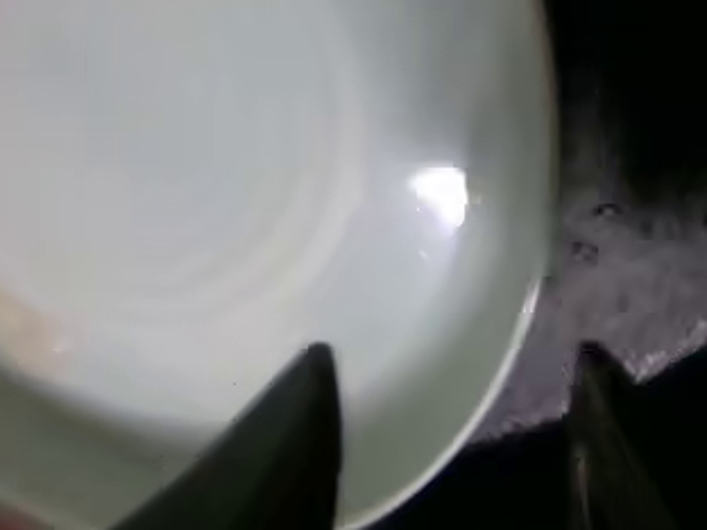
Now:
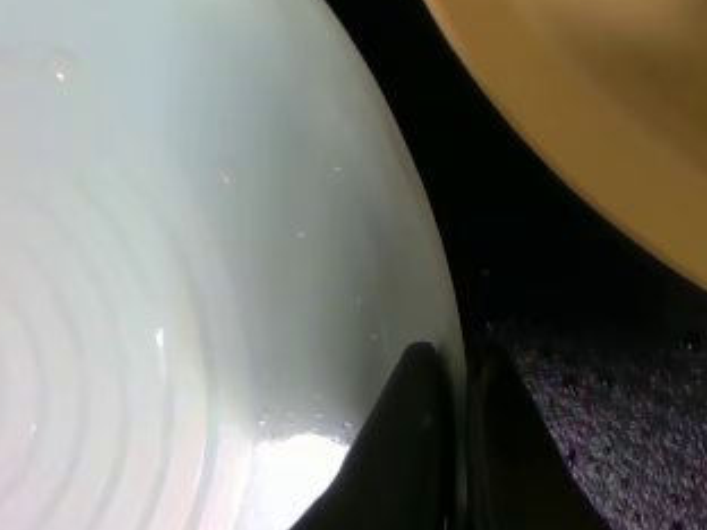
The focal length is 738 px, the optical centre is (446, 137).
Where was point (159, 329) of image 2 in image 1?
[196, 70]
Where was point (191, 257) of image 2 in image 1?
out of view
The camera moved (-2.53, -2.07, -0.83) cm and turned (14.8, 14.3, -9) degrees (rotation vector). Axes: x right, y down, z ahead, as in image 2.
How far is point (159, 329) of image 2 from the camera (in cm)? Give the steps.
In image 1: (196, 70)
Lens distortion: small
Corrected for the turn = (196, 70) rotated by (-14.8, -14.3, 9) degrees = (-35, 206)
Disparity in x = -35 − 159 = -194 px
Pixels from centre = -35 − 446 = -481 px
Depth = (focal length × move right − pixels from centre × move ahead) / disparity = (738 × (-2.53) − (-481) × (-0.83)) / (-194) = (-1867.14 − 399.23) / (-194) = -2266.37 / (-194) = 11.7 cm
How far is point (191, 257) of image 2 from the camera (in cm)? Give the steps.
In image 1: out of view, so can't triangulate
Depth ≈ 11.6 cm
